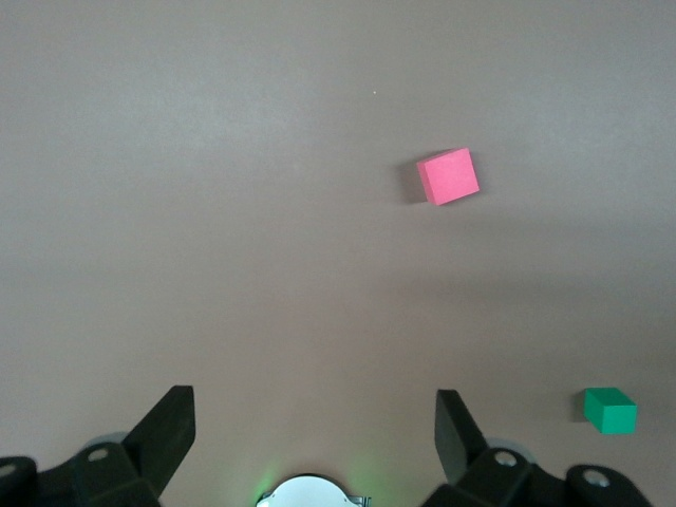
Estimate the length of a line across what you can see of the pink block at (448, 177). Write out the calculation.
Physical span: about 6.0 cm
Opposite edges: (442, 154), (455, 199)
Apparent span = sqrt((455 - 442)^2 + (199 - 154)^2) = 47 px
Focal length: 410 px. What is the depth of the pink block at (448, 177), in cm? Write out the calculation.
Distance from the camera = focal length * physical span / apparent span = 410 * 6.0 / 47 = 52.3 cm
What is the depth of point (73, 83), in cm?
57.4
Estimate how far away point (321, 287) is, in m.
0.64
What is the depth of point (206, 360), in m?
0.67
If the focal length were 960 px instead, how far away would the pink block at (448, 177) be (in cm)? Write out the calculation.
Distance from the camera = focal length * physical span / apparent span = 960 * 6.0 / 47 = 122.6 cm
